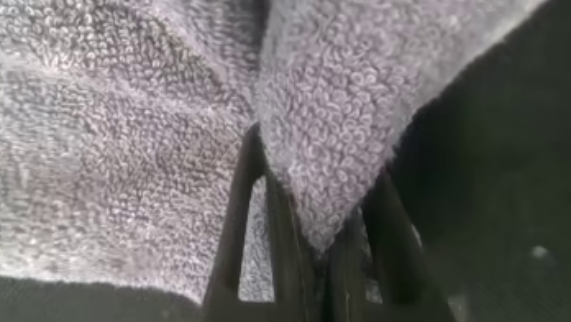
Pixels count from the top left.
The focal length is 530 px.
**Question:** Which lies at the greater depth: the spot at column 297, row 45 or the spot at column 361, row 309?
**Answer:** the spot at column 297, row 45

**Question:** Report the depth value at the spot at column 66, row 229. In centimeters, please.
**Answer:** 15 centimetres

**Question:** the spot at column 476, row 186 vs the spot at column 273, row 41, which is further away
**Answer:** the spot at column 476, row 186

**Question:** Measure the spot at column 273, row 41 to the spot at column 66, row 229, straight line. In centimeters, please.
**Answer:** 8 centimetres

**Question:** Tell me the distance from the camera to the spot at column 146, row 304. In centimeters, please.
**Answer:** 17 centimetres

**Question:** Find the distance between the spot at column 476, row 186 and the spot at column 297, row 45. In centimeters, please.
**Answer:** 6 centimetres

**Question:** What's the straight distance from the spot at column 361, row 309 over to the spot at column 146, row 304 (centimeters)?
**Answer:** 11 centimetres

